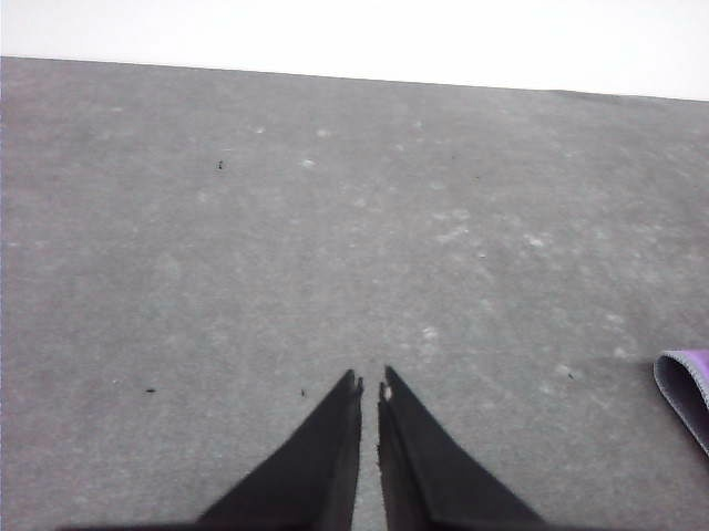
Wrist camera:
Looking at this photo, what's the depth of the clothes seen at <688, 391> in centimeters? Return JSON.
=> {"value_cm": 27.1}
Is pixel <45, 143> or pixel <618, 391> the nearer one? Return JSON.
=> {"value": "pixel <618, 391>"}
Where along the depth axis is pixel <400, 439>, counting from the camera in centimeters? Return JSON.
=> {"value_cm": 9.0}
